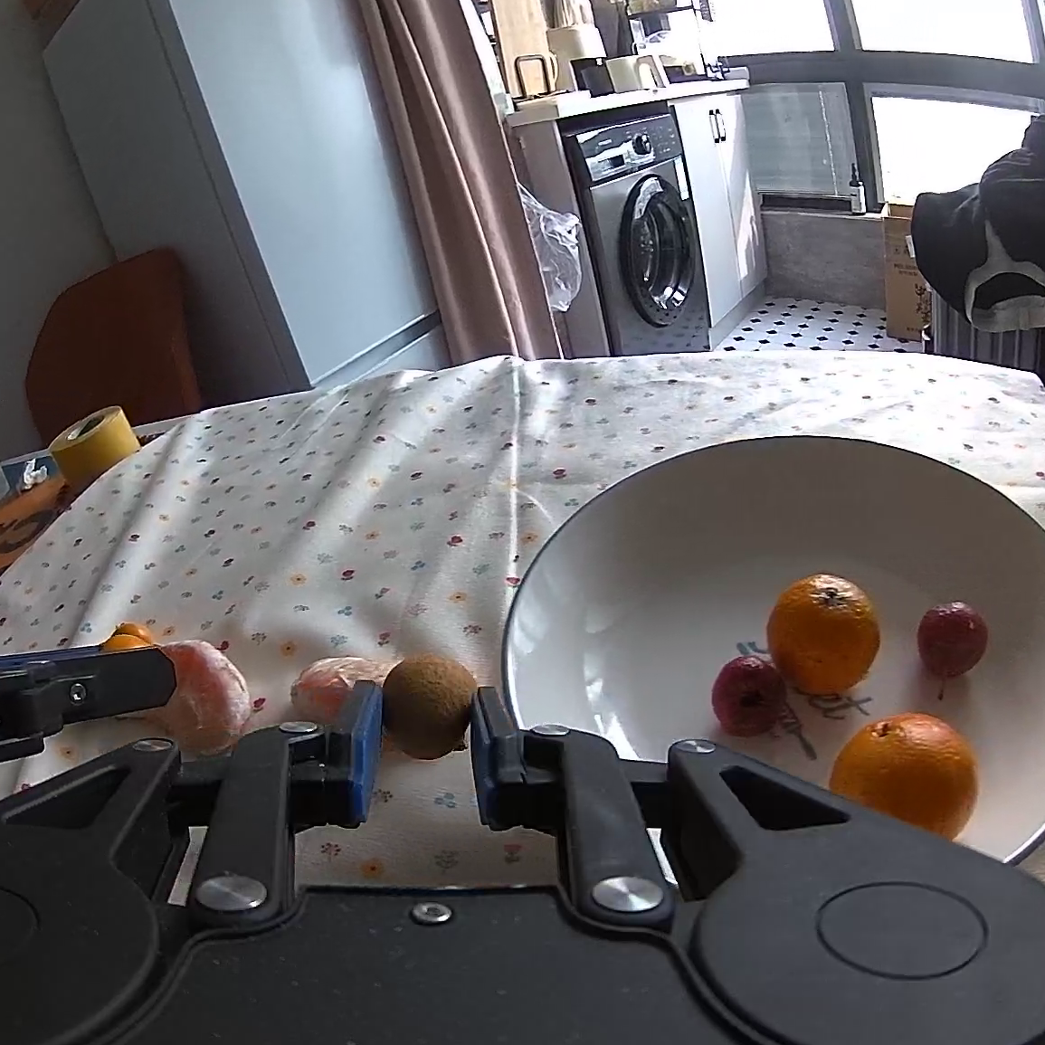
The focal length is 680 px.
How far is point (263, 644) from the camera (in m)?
0.306
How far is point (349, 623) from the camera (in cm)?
30.8
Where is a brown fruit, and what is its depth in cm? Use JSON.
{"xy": [429, 693], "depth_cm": 13.5}
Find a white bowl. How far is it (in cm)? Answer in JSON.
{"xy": [665, 579], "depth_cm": 25.4}
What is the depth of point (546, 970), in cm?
4.7
